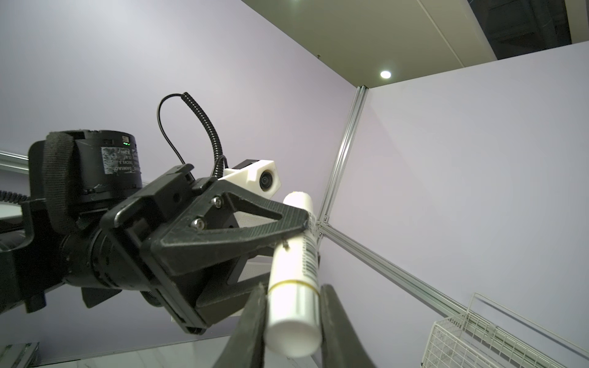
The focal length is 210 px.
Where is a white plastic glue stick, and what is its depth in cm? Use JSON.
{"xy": [293, 338], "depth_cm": 8.0}
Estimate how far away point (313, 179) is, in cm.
81.3
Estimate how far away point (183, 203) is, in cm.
14.0
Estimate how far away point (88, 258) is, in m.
0.15
